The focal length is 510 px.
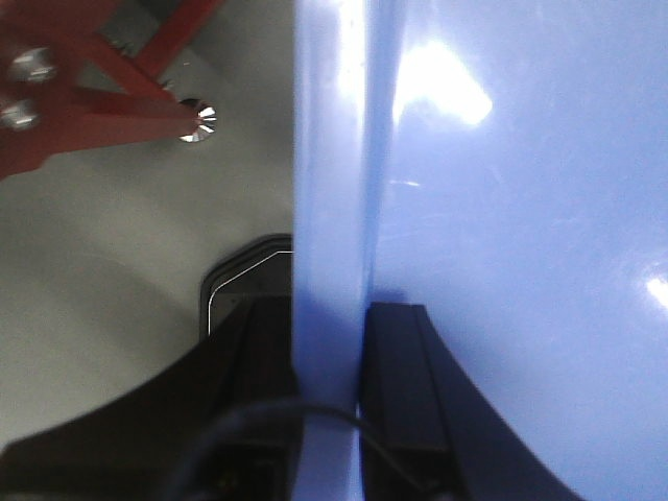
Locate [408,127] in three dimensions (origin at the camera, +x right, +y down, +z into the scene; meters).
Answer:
(0.021, -0.024, 0.124)

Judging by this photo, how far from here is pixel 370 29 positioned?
90 mm

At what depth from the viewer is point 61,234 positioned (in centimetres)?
100.0

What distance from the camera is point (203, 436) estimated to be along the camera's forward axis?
6.7 cm

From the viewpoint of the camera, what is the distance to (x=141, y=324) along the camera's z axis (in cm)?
100.6

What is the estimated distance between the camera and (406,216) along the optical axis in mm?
132

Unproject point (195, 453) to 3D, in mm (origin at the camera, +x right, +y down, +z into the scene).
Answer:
(-15, 28, 63)

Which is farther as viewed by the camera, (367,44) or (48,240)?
(48,240)

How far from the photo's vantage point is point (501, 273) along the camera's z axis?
0.14m

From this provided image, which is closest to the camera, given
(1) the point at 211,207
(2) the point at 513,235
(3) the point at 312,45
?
(3) the point at 312,45

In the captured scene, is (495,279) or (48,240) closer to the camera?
(495,279)

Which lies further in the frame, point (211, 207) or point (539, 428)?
point (211, 207)

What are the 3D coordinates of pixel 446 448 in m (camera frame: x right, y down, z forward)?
(0.017, 0.030, 0.070)

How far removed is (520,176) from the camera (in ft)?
0.42

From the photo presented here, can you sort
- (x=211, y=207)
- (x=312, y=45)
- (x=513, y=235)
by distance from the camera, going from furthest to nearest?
(x=211, y=207)
(x=513, y=235)
(x=312, y=45)

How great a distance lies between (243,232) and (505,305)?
89.9 centimetres

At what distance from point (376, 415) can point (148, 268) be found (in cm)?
96.2

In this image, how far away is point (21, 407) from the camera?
1079mm

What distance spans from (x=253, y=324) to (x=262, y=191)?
2.984 ft

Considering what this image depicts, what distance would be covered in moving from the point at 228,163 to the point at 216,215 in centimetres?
10.2

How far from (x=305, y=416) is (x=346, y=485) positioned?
25 mm

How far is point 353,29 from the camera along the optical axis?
0.09m

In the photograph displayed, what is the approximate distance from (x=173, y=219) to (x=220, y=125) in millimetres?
202
